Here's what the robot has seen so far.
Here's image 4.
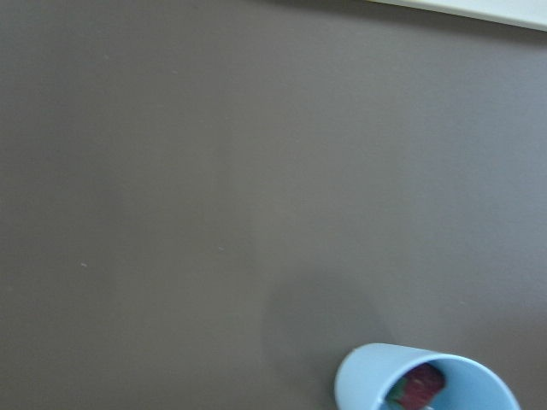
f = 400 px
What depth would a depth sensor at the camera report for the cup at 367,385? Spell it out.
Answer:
Twenty-one centimetres
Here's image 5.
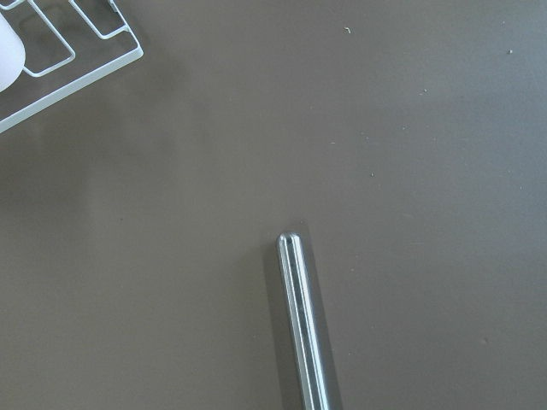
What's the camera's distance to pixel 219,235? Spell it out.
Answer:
Thirty-seven centimetres
